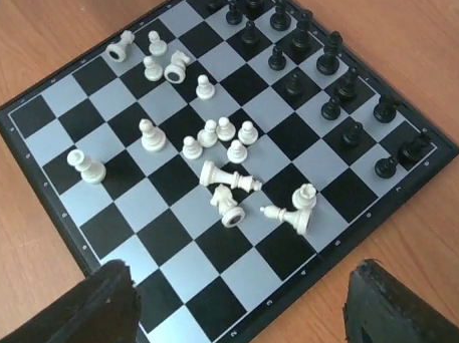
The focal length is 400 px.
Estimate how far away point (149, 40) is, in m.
0.36
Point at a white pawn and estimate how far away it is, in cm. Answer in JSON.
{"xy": [154, 139], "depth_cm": 31.1}
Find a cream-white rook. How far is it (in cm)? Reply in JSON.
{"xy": [91, 169], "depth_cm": 30.2}
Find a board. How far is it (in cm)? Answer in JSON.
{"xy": [214, 283], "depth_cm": 27.9}
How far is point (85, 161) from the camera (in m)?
0.29
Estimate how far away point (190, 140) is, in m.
0.30
